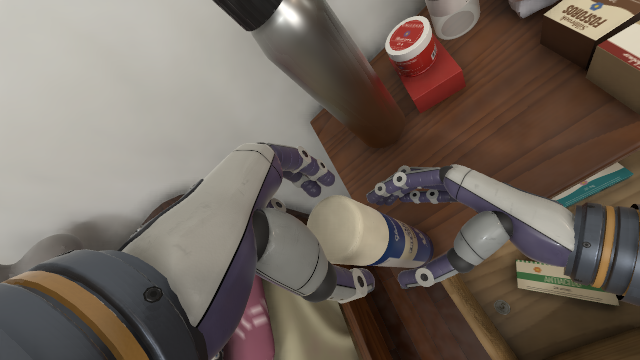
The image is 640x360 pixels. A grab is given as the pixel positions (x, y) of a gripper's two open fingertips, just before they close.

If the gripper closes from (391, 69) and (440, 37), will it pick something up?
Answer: Yes

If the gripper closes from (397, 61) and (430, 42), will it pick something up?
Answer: No

